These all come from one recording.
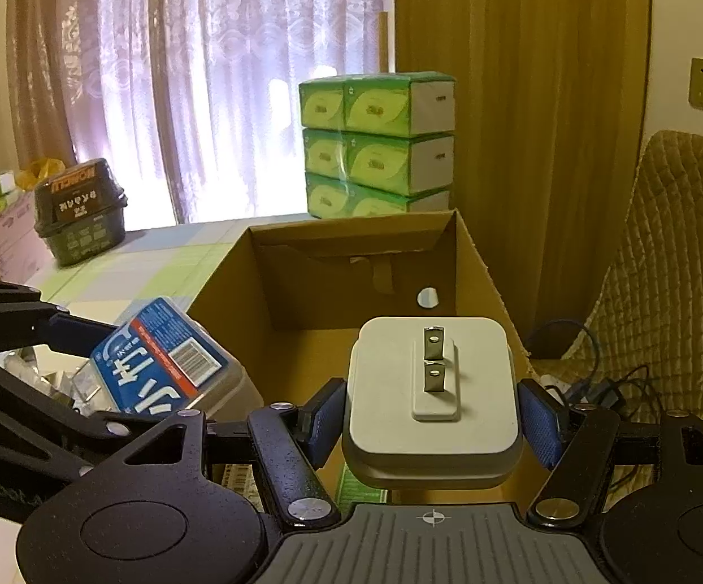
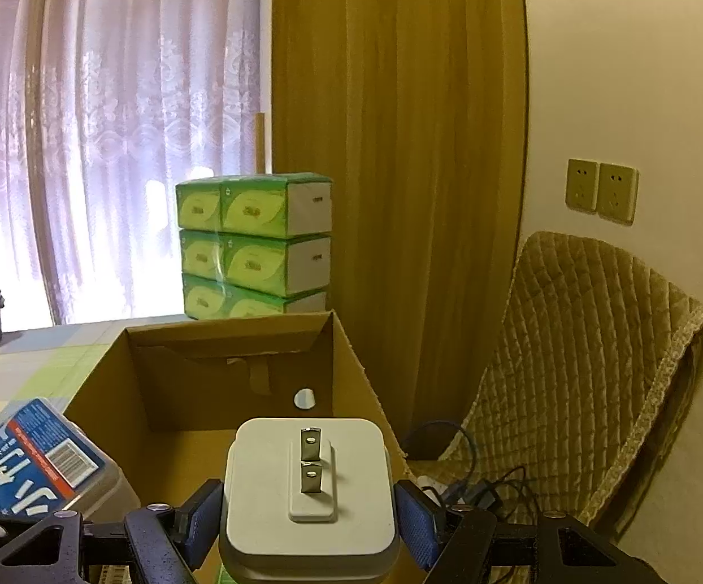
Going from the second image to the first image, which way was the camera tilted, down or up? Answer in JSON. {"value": "down"}
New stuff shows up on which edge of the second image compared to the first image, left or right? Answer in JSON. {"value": "right"}
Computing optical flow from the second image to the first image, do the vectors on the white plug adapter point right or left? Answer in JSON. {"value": "right"}
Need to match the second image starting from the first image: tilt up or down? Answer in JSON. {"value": "up"}
